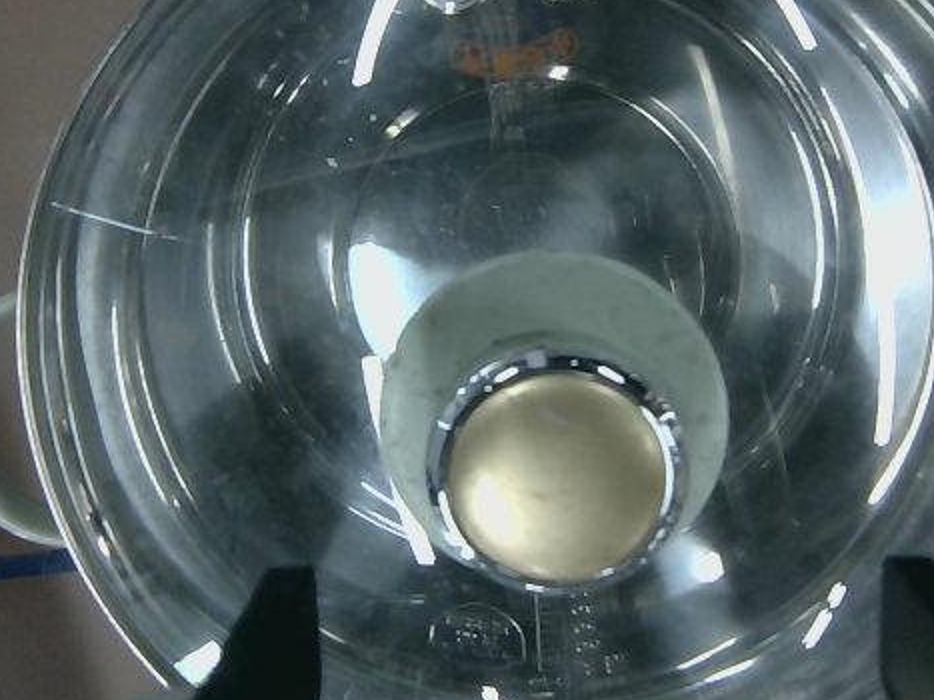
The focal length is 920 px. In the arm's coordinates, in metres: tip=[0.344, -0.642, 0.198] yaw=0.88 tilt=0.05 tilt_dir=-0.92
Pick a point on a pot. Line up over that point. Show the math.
Pot: pixel (491, 307)
Where the gripper would land: (594, 587)
Error right in the image ≈ -0.018 m
Error up in the image ≈ 0.046 m
Image right, in the arm's axes = (cos(yaw), sin(yaw)) = (cos(0.88), sin(0.88)) = (0.637, 0.771)
Image up, in the arm's axes = (-sin(yaw), cos(yaw)) = (-0.771, 0.637)
Move = error right × image right + error up × image up = -0.018 × (0.637, 0.771) + 0.046 × (-0.771, 0.637) = (-0.047, 0.015) m
New position = tip + move = (0.344, -0.642) + (-0.047, 0.015) = (0.297, -0.627) m
Distance to move = √((-0.047)² + 0.015²) = 0.049 m
Lined up before moving (within 0.02 m)? 0.049 ≥ 0.02, so no
